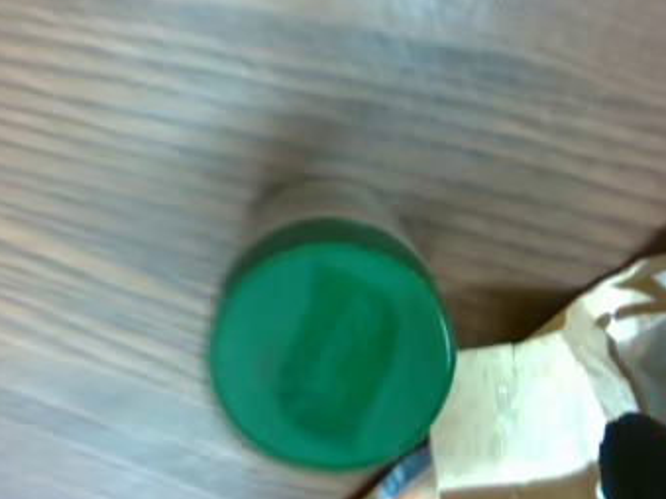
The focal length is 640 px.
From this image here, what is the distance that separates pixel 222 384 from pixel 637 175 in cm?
16.9

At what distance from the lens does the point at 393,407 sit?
0.561 ft

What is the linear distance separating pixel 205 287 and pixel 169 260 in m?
0.017

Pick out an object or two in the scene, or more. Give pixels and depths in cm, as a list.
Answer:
- green lid (329, 352): 16.6 cm

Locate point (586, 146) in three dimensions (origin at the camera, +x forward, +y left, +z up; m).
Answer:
(0.235, -0.092, 0.038)

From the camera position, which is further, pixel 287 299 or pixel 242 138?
pixel 242 138

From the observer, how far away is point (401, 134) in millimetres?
231

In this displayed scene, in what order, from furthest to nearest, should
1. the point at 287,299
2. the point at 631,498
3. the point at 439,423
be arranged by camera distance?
the point at 439,423, the point at 287,299, the point at 631,498

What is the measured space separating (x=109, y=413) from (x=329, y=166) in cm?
13.7

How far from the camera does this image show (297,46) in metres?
0.221

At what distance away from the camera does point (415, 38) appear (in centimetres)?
22.1

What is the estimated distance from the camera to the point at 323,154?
232mm

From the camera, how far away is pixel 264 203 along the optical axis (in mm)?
237

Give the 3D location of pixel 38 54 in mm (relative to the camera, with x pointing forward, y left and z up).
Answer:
(218, 106, 70)

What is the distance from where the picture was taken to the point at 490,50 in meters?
0.223

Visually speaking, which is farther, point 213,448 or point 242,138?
point 213,448

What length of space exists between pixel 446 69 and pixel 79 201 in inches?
5.66

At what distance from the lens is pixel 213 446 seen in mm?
268
